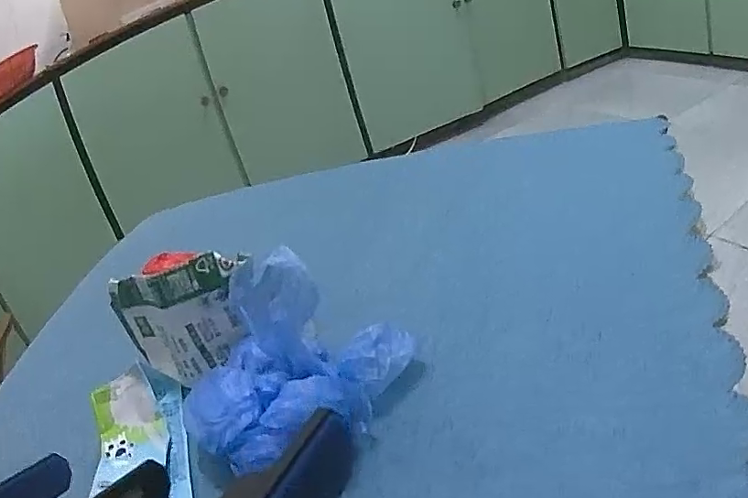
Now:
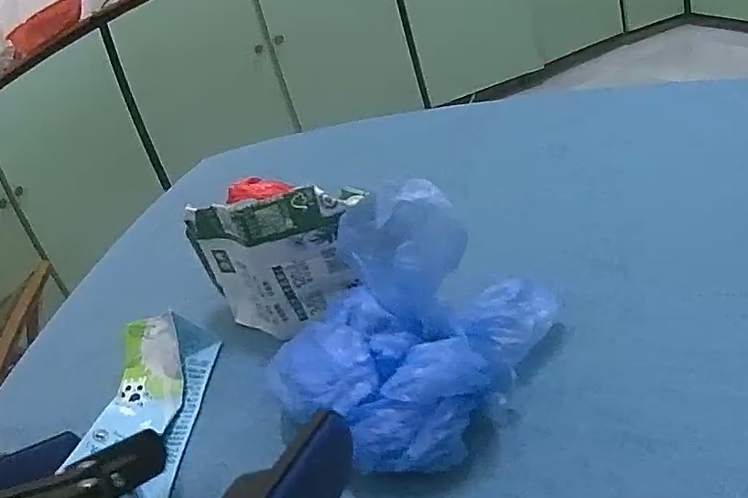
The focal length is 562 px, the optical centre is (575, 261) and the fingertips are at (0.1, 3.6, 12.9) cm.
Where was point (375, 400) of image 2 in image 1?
[254, 427]
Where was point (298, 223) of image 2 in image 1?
[203, 284]
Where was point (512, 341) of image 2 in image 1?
[372, 378]
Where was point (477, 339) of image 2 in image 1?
[343, 377]
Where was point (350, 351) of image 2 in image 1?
[239, 388]
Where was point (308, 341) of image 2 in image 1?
[209, 383]
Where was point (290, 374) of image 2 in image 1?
[197, 409]
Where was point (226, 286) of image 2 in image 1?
[148, 350]
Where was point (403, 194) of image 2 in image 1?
[270, 259]
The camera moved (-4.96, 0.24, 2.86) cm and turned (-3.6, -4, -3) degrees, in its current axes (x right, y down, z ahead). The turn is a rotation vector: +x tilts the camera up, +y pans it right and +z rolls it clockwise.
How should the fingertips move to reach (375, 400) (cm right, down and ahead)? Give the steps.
In image 1: (254, 427)
Lens distortion: too large to triangulate
Depth ~ 17.0 cm
Right of the camera ~ -6.5 cm
Down from the camera ~ 4.5 cm
Offset = (right, down, depth) - fingertips = (-6.5, 4.5, 17.0) - (0.1, 3.6, 12.9) = (-6.6, 0.9, 4.1) cm
Between the fingers? no
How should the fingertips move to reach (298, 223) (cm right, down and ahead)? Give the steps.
In image 1: (203, 284)
Lens distortion: too large to triangulate
Depth ~ 21.6 cm
Right of the camera ~ -11.7 cm
Down from the camera ~ -1.6 cm
Offset = (right, down, depth) - fingertips = (-11.7, -1.6, 21.6) - (0.1, 3.6, 12.9) = (-11.8, -5.2, 8.7) cm
Between the fingers? no
